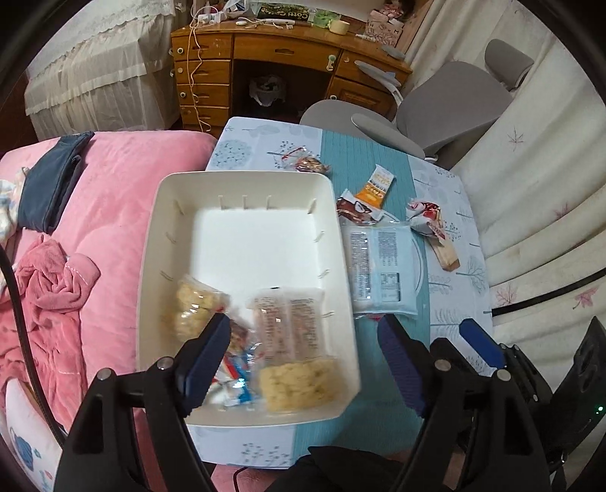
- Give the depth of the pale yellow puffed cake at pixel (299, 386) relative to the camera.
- roughly 24 cm
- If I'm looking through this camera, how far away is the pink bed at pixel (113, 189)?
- roughly 47 cm
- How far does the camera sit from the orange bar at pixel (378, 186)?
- roughly 43 cm
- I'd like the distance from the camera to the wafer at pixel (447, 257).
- roughly 41 cm
